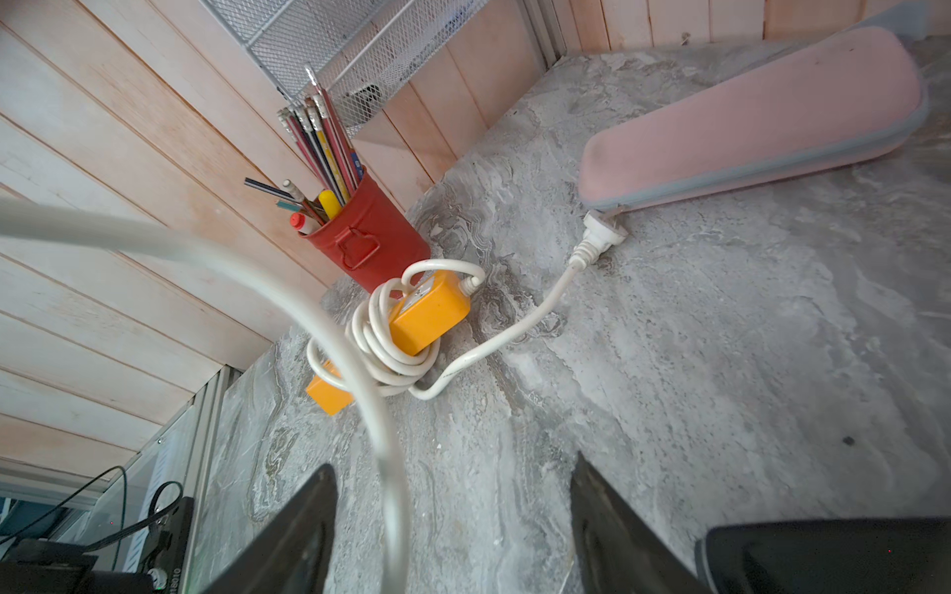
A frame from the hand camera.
how much to nudge the hand left or right for the red pencil cup at <371, 242>
(in millimeters)
left by 89 millimetres
How far must the end effector move forward until its tips are level with the pink case at <833, 104> (millimeters)?
about 146 millimetres
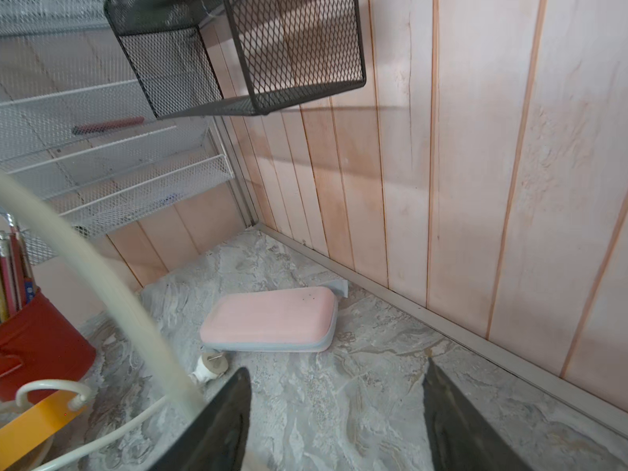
how much to nudge the hand left or right for the red pencil cup at <32, 348>
(in millimeters)
left by 365 millimetres
How far must the end effector move forward until its tips are level with the red pencil cup at <32, 348> (millimeters)?
about 155 millimetres
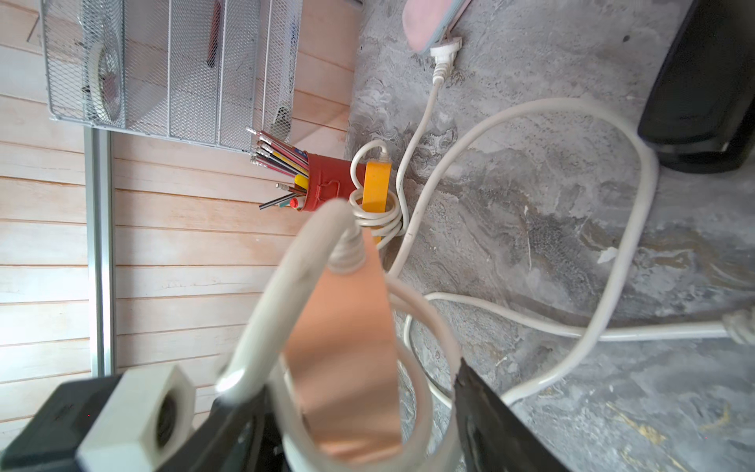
how much to nudge the hand left or right for the red metal pencil cup at <331, 184>
(in millimeters)
left by 53 millimetres
How far must the end effector move forward until its tips are level with the red metal pencil cup at <331, 184> (millimeters)?
about 347 millimetres
